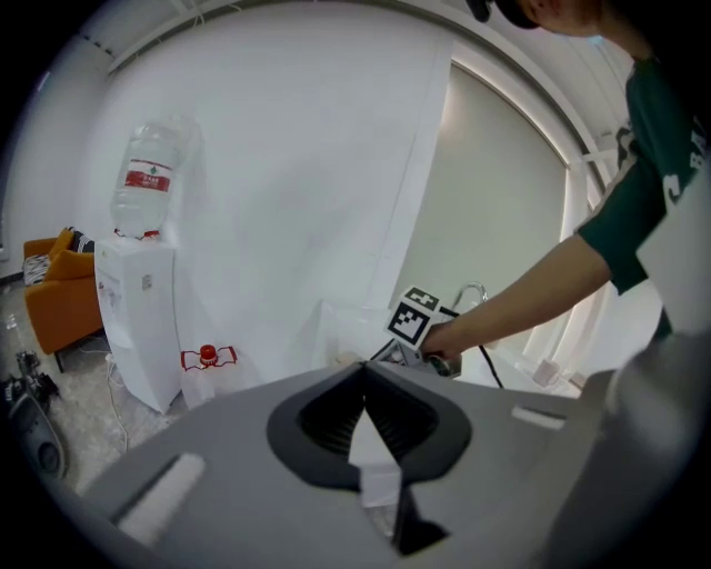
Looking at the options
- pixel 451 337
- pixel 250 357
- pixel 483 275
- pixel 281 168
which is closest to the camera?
pixel 451 337

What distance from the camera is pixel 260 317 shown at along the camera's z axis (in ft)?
2.027

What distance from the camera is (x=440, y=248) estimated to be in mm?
787

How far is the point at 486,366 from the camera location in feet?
2.063

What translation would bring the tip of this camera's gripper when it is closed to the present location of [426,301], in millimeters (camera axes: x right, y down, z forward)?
(99, -25, 138)

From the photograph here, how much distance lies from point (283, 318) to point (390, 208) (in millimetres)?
588

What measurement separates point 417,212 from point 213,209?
0.790 m

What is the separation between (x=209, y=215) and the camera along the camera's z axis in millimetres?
505

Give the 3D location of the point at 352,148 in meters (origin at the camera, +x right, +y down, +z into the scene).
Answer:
(-0.016, -0.494, 0.515)

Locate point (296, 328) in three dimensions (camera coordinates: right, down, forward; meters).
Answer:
(-0.247, 0.184, 0.644)

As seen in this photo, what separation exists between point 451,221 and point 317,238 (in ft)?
2.207

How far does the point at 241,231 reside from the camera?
539 mm

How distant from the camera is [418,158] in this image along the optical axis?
0.542 metres

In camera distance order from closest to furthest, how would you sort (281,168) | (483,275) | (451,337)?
(451,337), (281,168), (483,275)

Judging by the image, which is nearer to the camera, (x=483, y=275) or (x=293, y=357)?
(x=293, y=357)

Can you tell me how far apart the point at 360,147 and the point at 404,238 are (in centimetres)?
38.2

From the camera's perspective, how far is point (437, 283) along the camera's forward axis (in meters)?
0.826

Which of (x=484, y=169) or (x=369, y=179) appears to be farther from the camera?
(x=484, y=169)

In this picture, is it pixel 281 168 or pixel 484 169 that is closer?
pixel 281 168

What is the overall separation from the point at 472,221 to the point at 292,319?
101.9cm

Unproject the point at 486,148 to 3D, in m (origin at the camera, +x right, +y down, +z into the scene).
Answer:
(0.778, -0.815, 0.692)

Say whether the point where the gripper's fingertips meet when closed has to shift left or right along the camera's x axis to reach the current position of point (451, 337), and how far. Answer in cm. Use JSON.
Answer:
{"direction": "right", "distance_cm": 14.2}

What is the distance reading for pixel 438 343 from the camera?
0.251m

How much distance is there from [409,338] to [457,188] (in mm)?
879

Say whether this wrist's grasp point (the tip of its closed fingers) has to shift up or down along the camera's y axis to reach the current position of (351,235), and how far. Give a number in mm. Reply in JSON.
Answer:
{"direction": "up", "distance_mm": 226}

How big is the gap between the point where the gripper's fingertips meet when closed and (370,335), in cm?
45.4

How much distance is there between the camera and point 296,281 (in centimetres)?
60.2
